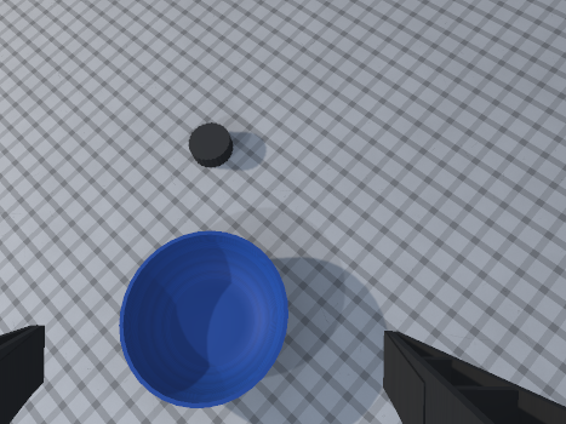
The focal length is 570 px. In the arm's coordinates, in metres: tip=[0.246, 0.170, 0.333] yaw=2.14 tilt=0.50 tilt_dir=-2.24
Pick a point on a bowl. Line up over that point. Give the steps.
Bowl: pixel (204, 319)
Where the gripper would land: (300, 410)
Offset right in the picture ≈ -0.070 m
Offset up in the picture ≈ 0.061 m
Picture right, in the arm's axes = (cos(yaw), sin(yaw)) = (cos(2.14), sin(2.14)) = (-0.539, 0.842)
Picture up, in the arm's axes = (-sin(yaw), cos(yaw)) = (-0.842, -0.539)
Move = offset right · picture right + offset up · picture up = -0.070 · (-0.539, 0.842) + 0.061 · (-0.842, -0.539) = (-0.014, -0.092) m
New position = tip + move = (0.246, 0.170) + (-0.014, -0.092) = (0.232, 0.078) m
Distance to move = √((-0.014)² + (-0.092)²) = 0.093 m
Lined up to begin with (within 0.02 m)? 0.093 ≥ 0.02, so no
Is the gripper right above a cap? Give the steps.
Cap: pixel (211, 144)
Where the gripper would land: (300, 410)
Offset right in the picture ≈ -0.068 m
Offset up in the picture ≈ 0.203 m
Picture right, in the arm's axes = (cos(yaw), sin(yaw)) = (cos(2.14), sin(2.14)) = (-0.539, 0.842)
Picture up, in the arm's axes = (-sin(yaw), cos(yaw)) = (-0.842, -0.539)
Move = offset right · picture right + offset up · picture up = -0.068 · (-0.539, 0.842) + 0.203 · (-0.842, -0.539) = (-0.134, -0.167) m
New position = tip + move = (0.246, 0.170) + (-0.134, -0.167) = (0.112, 0.003) m
Distance to move = √((-0.134)² + (-0.167)²) = 0.214 m
Lined up (within 0.02 m)? 0.214 ≥ 0.02, so no
